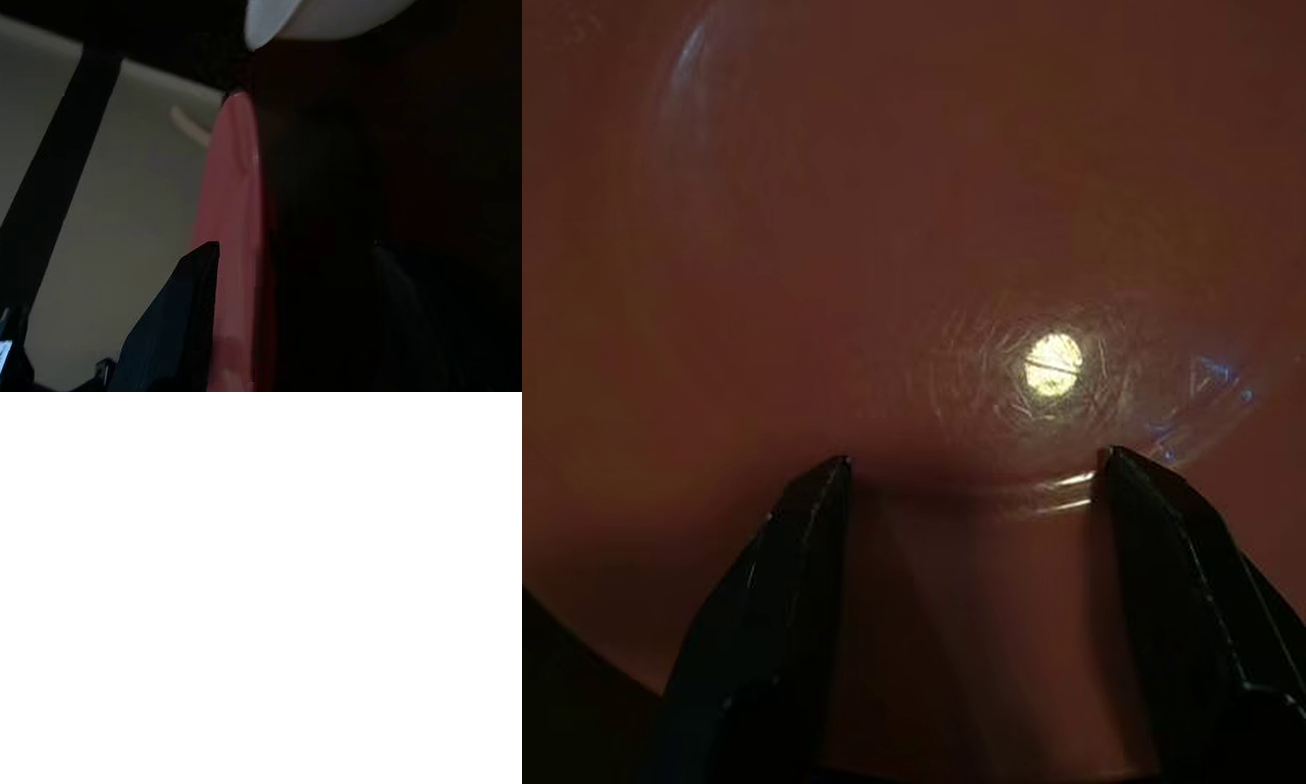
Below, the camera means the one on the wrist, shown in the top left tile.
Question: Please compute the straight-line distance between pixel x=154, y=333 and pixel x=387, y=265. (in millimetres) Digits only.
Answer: 55

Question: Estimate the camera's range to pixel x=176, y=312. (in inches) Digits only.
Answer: 3

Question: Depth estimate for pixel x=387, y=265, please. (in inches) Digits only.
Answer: 4

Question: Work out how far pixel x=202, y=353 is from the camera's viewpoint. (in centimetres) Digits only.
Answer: 8

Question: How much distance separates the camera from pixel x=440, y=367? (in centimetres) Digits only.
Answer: 7

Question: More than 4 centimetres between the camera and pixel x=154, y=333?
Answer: yes

